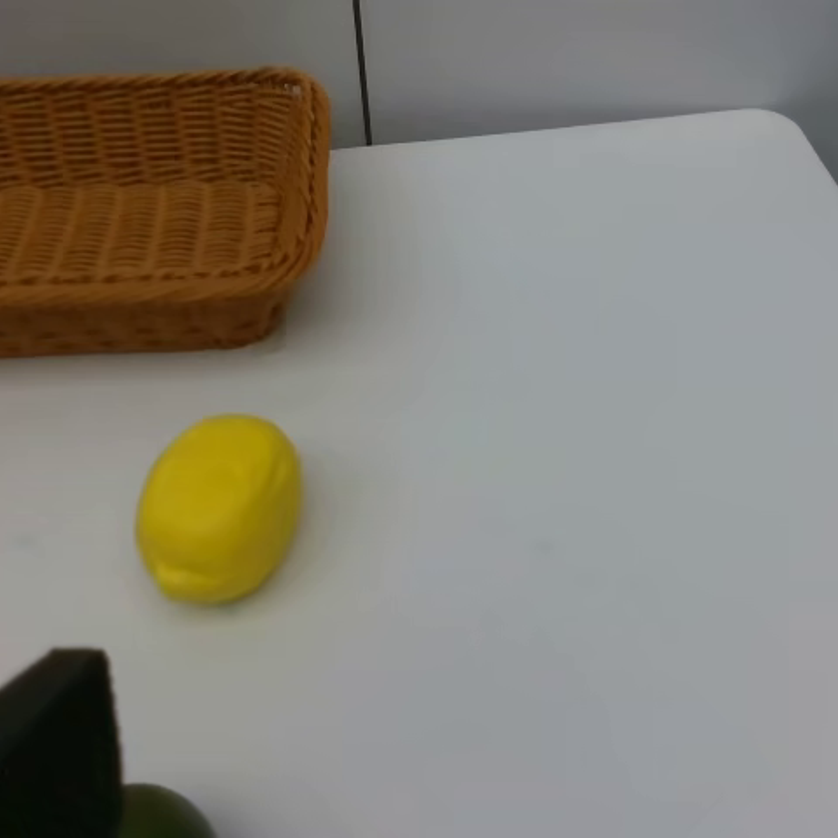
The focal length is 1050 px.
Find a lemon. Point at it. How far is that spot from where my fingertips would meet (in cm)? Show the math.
Where the fingertips would meet: pixel (491, 696), depth ≈ 12.0 cm
Lemon: pixel (219, 501), depth ≈ 40.7 cm
Forward = object depth - fingertip depth = 40.7 - 12.0 = 28.7 cm
Right of the fingertips ≈ -9.4 cm
Down from the fingertips ≈ -0.1 cm
Straight-line distance = √(forward² + right² + down²) = √(28.7² + (-9.4)² + (-0.1)²) = 30.2 cm
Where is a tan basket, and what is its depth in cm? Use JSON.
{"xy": [88, 213], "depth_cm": 62.8}
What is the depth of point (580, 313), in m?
0.56
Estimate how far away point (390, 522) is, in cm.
46.5
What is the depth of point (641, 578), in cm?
44.1
